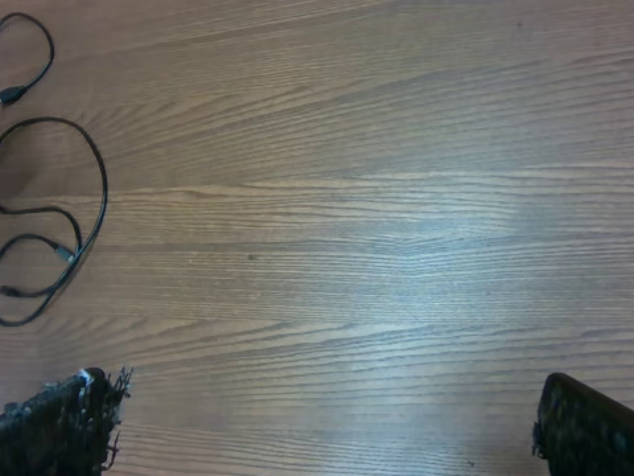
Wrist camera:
### depth of the surface at x=17, y=220
Round it.
61cm

### does the surface at x=366, y=409 sit closer to the lens than the surface at x=93, y=269 does
(yes/no)
Yes

### Give me the range from the camera to the surface at x=309, y=356. Round it.
46cm

### What's the distance to the surface at x=381, y=347 from the camera position? Round it.
44cm

### Camera-to-surface at x=616, y=109 range? Round it.
42cm

### dist the surface at x=381, y=347 to the surface at x=242, y=245? Round it.
20cm

### Can you tell how far the surface at x=242, y=245 is from the camera? Round it.
51cm

